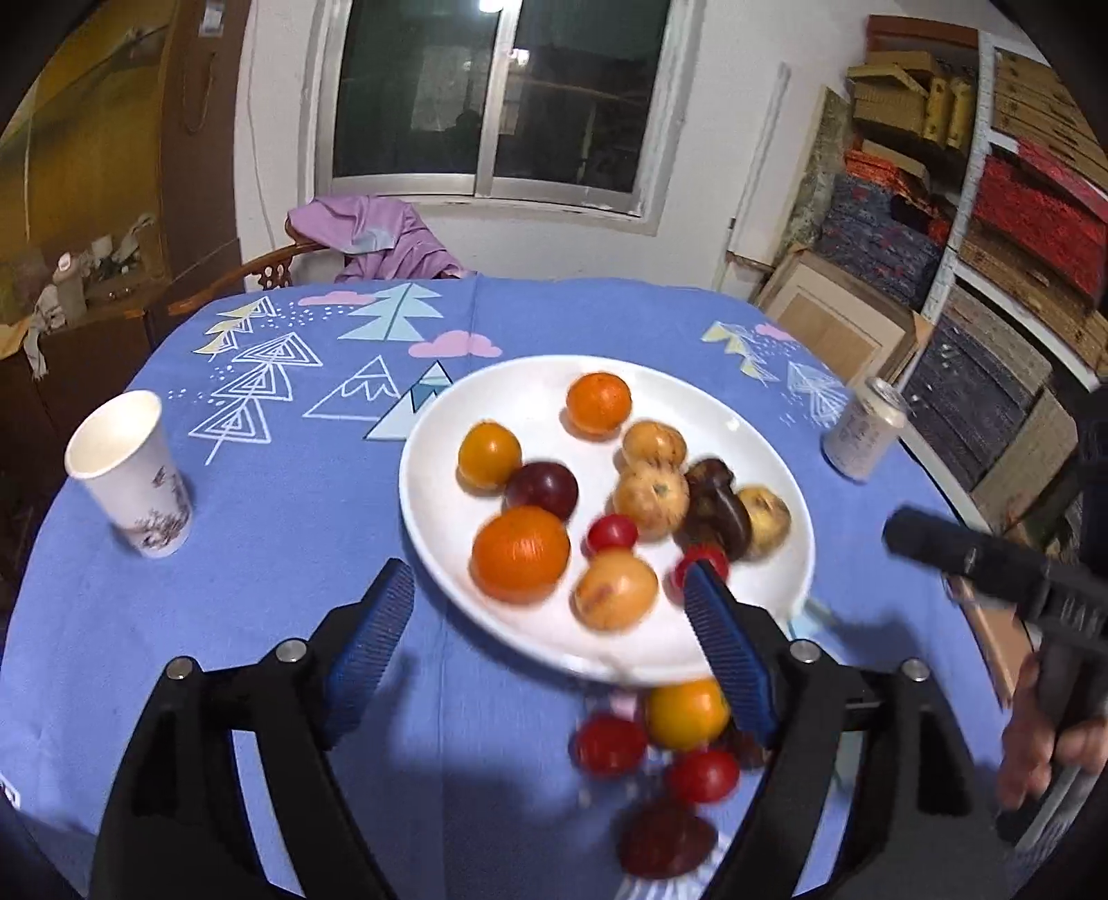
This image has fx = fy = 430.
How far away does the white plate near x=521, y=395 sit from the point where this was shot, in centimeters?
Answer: 31.3 centimeters
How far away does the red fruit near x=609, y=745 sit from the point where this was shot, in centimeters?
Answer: 14.0 centimeters
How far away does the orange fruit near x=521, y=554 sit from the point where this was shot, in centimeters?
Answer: 18.1 centimeters
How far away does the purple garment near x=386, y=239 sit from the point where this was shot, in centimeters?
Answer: 85.6 centimeters
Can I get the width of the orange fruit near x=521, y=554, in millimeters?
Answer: 42 millimeters
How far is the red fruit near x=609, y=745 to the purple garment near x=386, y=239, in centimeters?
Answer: 103.2 centimeters
